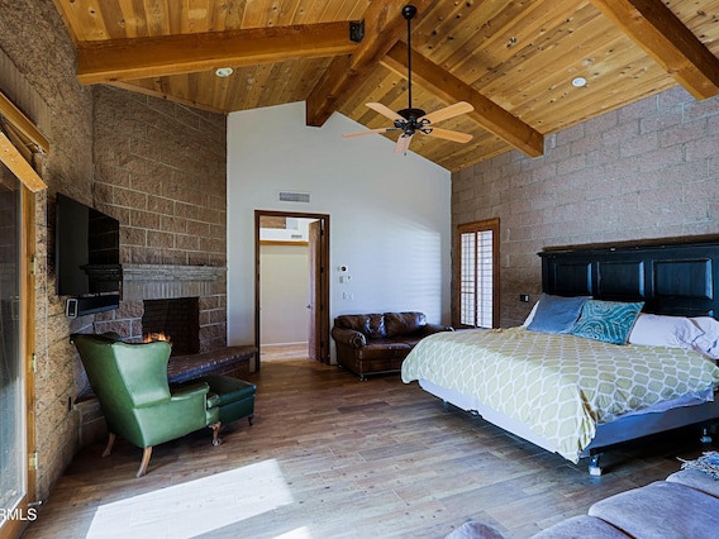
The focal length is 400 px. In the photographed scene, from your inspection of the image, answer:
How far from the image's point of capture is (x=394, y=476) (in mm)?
2828

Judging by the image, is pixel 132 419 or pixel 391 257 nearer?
pixel 132 419

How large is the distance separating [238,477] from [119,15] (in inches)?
139

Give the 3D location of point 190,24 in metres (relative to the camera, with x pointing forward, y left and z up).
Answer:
(3.33, 1.42, 2.06)

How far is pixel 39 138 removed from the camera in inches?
88.9

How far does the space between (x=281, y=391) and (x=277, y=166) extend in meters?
3.25

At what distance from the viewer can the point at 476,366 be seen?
3464 mm

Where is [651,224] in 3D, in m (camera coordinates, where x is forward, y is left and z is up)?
(4.16, -2.98, 0.46)

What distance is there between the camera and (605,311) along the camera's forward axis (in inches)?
160

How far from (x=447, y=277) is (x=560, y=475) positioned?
4515 millimetres

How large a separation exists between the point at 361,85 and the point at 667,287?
4197mm

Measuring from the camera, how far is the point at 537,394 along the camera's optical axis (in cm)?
285

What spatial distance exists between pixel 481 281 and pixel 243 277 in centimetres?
376

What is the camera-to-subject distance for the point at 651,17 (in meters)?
3.12

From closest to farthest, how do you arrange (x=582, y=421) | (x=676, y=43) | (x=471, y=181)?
(x=582, y=421)
(x=676, y=43)
(x=471, y=181)

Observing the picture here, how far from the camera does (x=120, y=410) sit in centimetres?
284

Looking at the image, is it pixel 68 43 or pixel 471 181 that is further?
pixel 471 181

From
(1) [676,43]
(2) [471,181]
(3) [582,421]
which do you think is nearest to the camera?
(3) [582,421]

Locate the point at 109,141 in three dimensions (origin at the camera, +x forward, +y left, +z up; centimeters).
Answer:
(384, 243, 125)

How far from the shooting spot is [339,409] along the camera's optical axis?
13.8ft

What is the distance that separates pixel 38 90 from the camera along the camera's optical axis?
2430 millimetres

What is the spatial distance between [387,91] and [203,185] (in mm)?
2724
